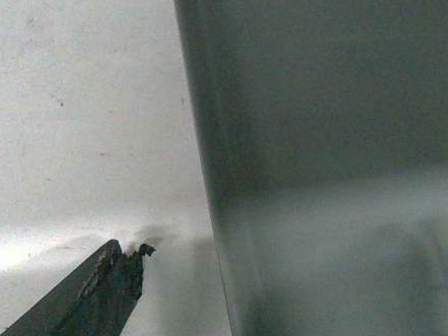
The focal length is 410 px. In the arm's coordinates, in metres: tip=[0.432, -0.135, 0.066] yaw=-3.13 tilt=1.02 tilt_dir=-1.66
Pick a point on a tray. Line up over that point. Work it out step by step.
Tray: at (376, 108)
Going straight down, the gripper lands at: (275, 258)
Gap right in the image ≈ 0.038 m
Gap up in the image ≈ 0.052 m
Image right, in the arm's axes = (cos(yaw), sin(yaw)) = (cos(-3.13), sin(-3.13)) = (-1.000, -0.012)
Image up, in the arm's axes = (-sin(yaw), cos(yaw)) = (0.012, -1.000)
Move = gap right * image right + gap up * image up = 0.038 * (-1.000, -0.012) + 0.052 * (0.012, -1.000) = (-0.037, -0.052) m
New position = tip + move = (0.432, -0.135) + (-0.037, -0.052) = (0.395, -0.187) m
Distance to move = sqrt((-0.037)^2 + (-0.052)^2) = 0.064 m
Lined up before moving (within 0.02 m)? 0.064 >= 0.02, so no
